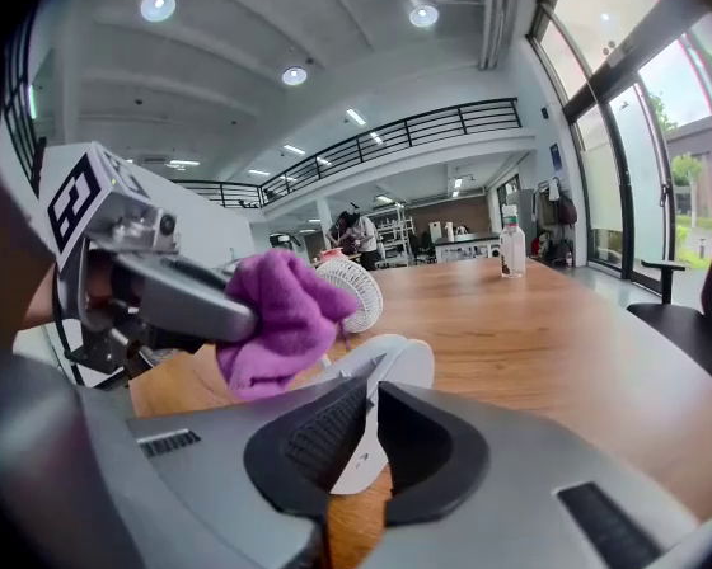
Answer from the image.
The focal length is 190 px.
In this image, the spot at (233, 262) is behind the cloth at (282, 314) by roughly 7.4 feet.
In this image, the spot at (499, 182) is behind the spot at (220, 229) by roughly 3.0 feet.
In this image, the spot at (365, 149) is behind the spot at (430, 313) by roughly 12.1 feet.
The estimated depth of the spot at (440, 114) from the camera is 10.3 feet.
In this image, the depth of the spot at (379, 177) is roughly 13.1 feet.
